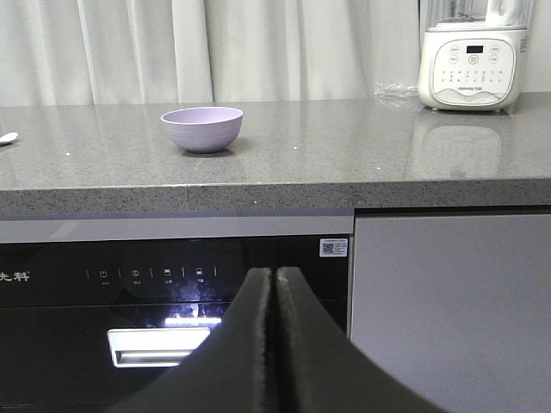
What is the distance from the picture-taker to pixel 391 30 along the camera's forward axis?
111.0cm

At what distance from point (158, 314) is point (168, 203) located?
199 millimetres

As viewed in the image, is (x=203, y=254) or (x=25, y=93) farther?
(x=25, y=93)

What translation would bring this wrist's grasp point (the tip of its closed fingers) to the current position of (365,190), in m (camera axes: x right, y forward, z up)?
(0.119, 0.444, 0.035)

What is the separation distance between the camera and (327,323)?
0.089 meters

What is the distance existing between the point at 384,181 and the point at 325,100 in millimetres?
631

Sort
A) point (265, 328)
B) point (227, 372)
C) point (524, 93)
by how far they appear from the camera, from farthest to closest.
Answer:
1. point (524, 93)
2. point (265, 328)
3. point (227, 372)

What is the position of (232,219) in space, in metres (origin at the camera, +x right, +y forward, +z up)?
(-0.059, 0.600, -0.036)

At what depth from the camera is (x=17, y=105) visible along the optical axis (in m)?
1.188

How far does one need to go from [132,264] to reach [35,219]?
0.143 m

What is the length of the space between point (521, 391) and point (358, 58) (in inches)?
32.11

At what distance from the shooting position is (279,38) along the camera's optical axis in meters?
1.115

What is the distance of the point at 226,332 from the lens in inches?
3.29

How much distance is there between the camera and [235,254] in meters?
0.624

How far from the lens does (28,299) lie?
0.658 metres

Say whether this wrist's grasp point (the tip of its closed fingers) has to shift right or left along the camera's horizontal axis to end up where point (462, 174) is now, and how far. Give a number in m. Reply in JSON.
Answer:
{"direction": "right", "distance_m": 0.249}

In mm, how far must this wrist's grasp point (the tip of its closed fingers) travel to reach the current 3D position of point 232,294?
549

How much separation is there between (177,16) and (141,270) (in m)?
0.718

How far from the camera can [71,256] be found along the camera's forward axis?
24.73 inches

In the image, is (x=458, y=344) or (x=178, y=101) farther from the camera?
(x=178, y=101)

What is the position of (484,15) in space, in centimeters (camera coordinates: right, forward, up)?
(43.8, 90.7, 37.5)

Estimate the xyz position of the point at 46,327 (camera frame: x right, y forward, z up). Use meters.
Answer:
(-0.355, 0.678, -0.208)

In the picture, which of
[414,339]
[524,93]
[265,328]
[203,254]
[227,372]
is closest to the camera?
[227,372]

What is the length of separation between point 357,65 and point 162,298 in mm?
786

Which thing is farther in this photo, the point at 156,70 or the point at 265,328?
the point at 156,70

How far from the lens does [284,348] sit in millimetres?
94

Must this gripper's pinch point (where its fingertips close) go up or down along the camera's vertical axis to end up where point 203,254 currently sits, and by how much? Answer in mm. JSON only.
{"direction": "down", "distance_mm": 57}
